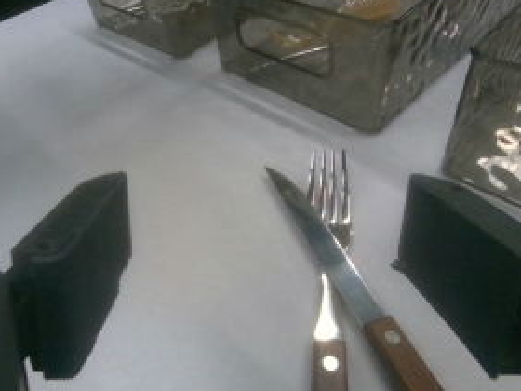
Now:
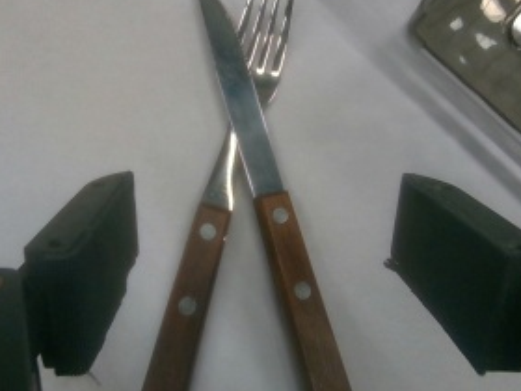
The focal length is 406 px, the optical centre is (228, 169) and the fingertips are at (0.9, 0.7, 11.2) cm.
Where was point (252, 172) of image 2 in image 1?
[352, 304]
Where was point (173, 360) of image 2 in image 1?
out of view
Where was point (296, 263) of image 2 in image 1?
[422, 379]
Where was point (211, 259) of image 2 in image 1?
[340, 386]
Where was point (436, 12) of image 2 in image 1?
[461, 155]
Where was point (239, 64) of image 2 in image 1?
[315, 221]
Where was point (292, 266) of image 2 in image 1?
[418, 382]
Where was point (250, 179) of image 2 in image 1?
[353, 310]
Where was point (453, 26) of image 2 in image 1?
[479, 163]
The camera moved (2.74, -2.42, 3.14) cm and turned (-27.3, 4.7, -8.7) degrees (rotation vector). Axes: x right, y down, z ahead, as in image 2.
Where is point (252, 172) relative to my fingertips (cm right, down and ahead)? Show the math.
Match in image 1: (352, 304)
Lens distortion: small
With the camera's turn undone = (352, 304) rotated by (27.3, -4.7, 8.7) degrees = (305, 119)
Shift in x = 305 − 252 = 53 px
Pixels from centre = 305 − 228 = 77 px
Depth = (focal length × move right − pixels from centre × move ahead) ÷ shift = (406 × 2.74 − 77 × 3.14) ÷ 53 = (1112.44 − 241.78) ÷ 53 = 870.66 ÷ 53 = 16.4 cm
Right of the camera = (x − centre x) × depth ÷ focal length = (252 − 228) × 16.4 ÷ 406 = 1.0 cm
Down from the camera = (y − centre y) × depth ÷ focal length = (172 − 169) × 16.4 ÷ 406 = 0.1 cm
From the fingertips = (right, down, depth) − fingertips = (1.0, 0.1, 16.4) − (0.9, 0.7, 11.2) = (0.1, -0.6, 5.2) cm
Between the fingers? no
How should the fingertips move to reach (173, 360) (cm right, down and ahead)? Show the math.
Match in image 1: out of view, so can't triangulate
Estimated depth ≈ 13.4 cm
Right of the camera = (x − centre x) × depth ÷ focal length = (173 − 228) × 13.4 ÷ 406 = -1.8 cm
Down from the camera = (y − centre y) × depth ÷ focal length = (360 − 169) × 13.4 ÷ 406 = 6.3 cm
From the fingertips = (right, down, depth) − fingertips = (-1.8, 6.3, 13.4) − (0.9, 0.7, 11.2) = (-2.7, 5.6, 2.2) cm
Between the fingers? no
